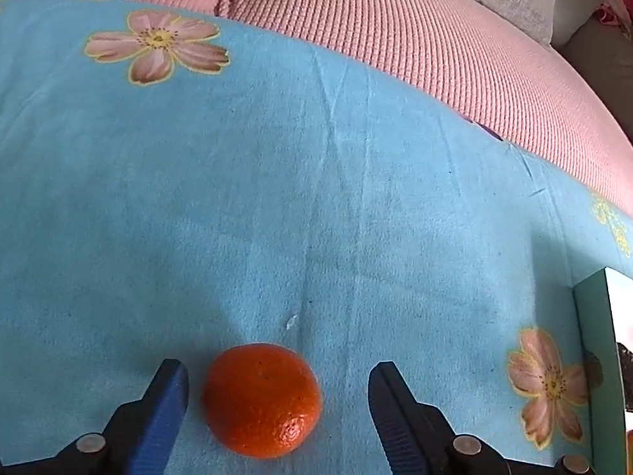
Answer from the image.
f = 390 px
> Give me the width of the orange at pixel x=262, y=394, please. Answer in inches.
About 1.5 inches
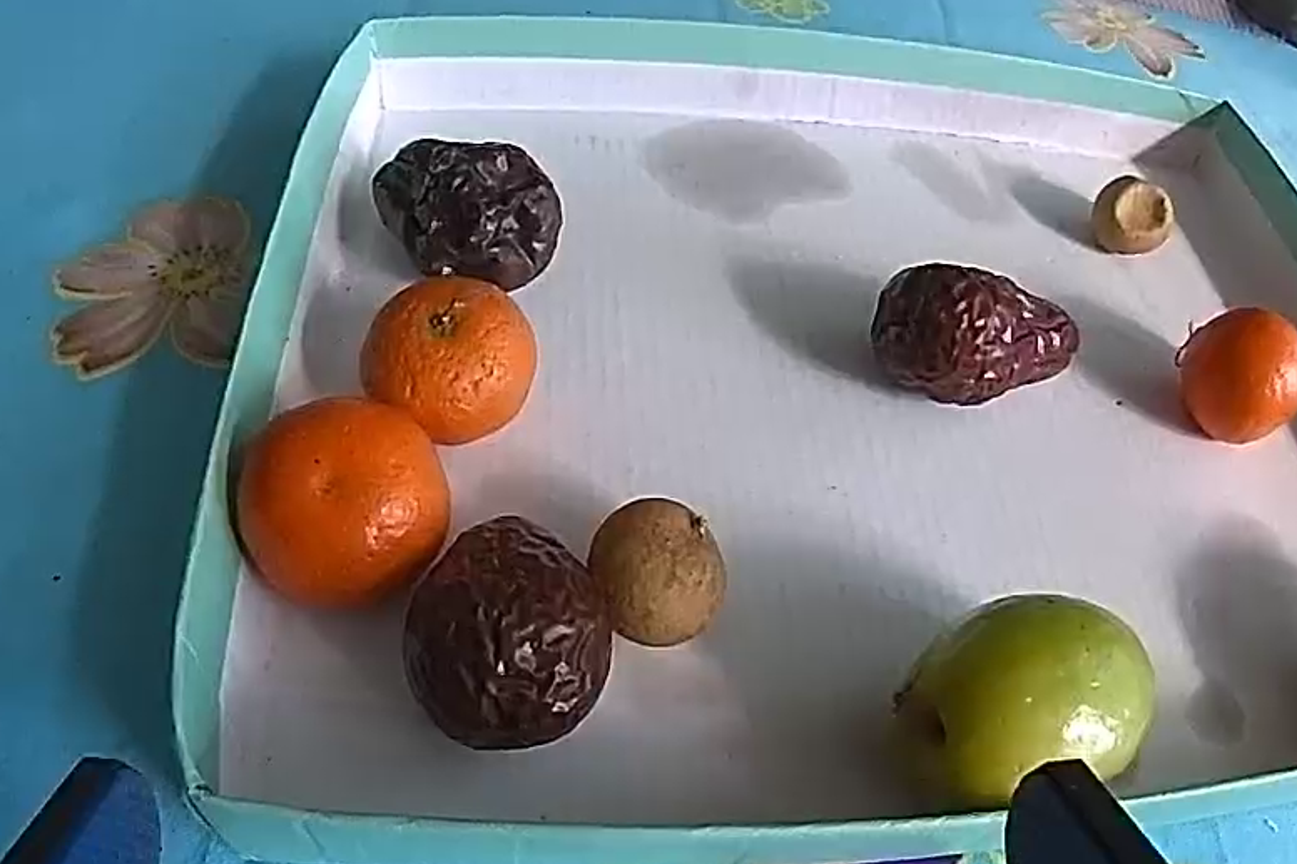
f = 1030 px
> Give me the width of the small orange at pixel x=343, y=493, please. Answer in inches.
About 1.5 inches
